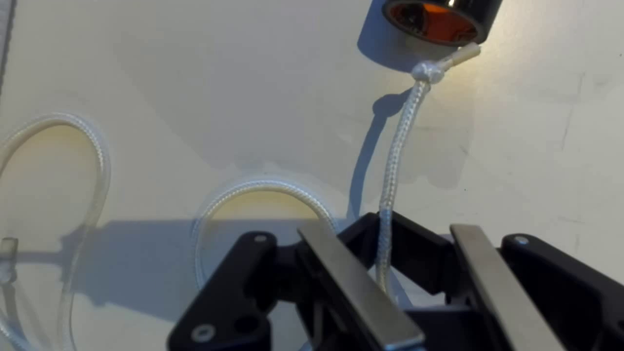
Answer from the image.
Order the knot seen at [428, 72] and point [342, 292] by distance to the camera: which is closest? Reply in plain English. Should be point [342, 292].
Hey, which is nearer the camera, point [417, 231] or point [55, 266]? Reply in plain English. The closer one is point [417, 231].
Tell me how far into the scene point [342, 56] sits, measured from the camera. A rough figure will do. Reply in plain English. It's 18 cm away.
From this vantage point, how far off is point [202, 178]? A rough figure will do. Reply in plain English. I'd estimate 19 cm.
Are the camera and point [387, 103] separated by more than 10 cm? yep
